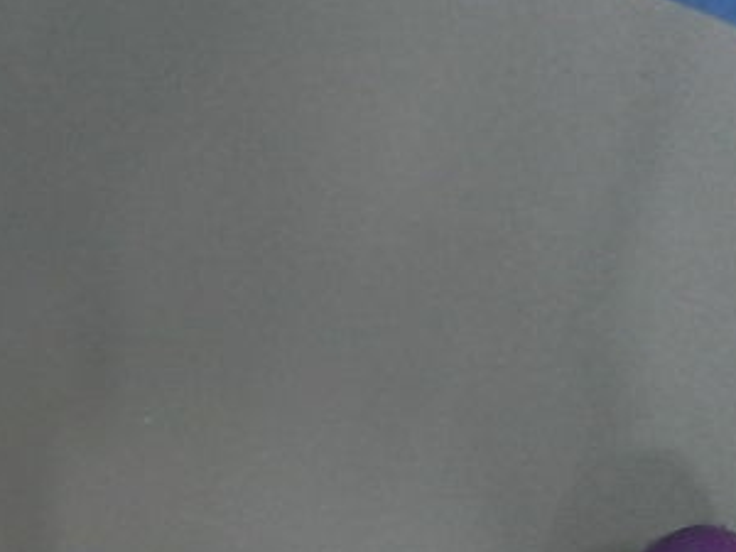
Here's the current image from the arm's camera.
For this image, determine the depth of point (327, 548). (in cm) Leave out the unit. 22.0
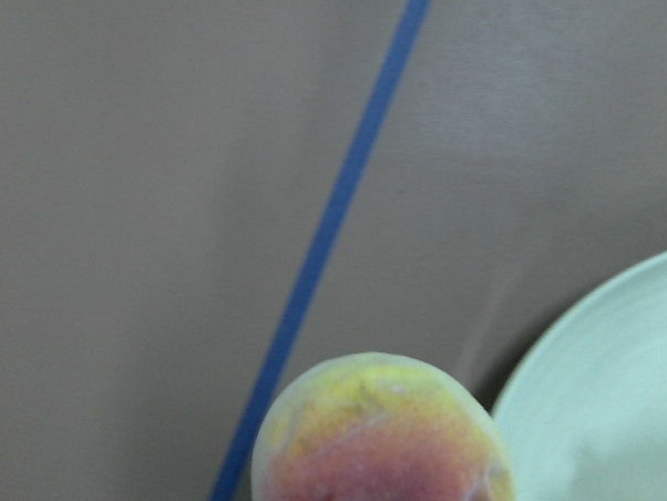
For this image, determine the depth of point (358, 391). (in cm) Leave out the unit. 15.0
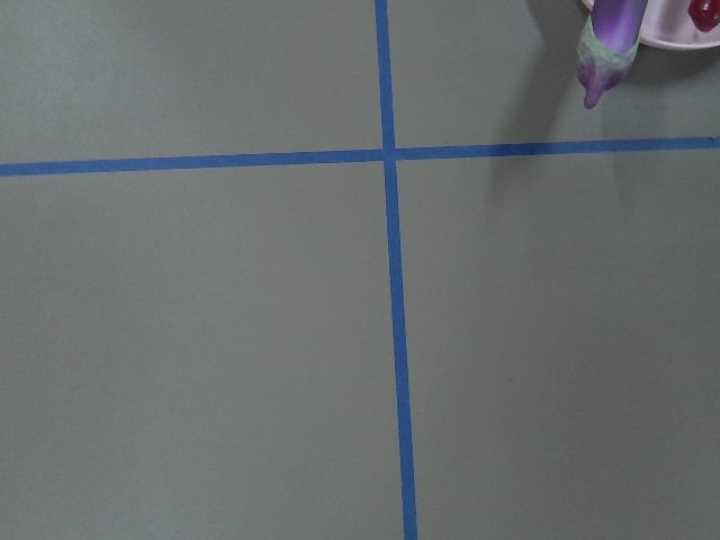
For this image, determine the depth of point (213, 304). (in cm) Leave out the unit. 40.9
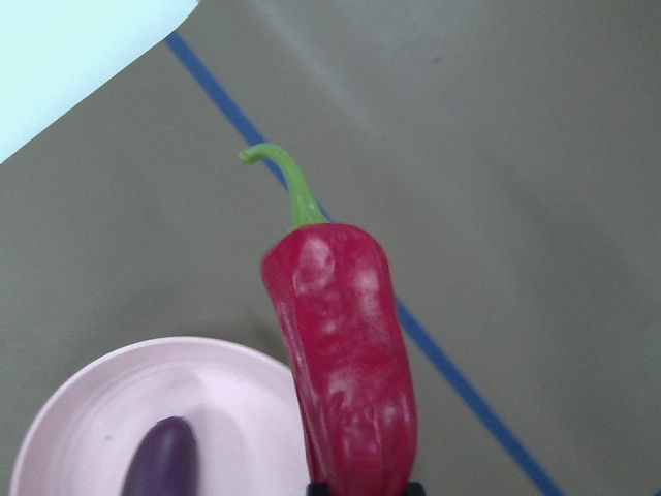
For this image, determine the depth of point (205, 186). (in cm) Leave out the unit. 29.4
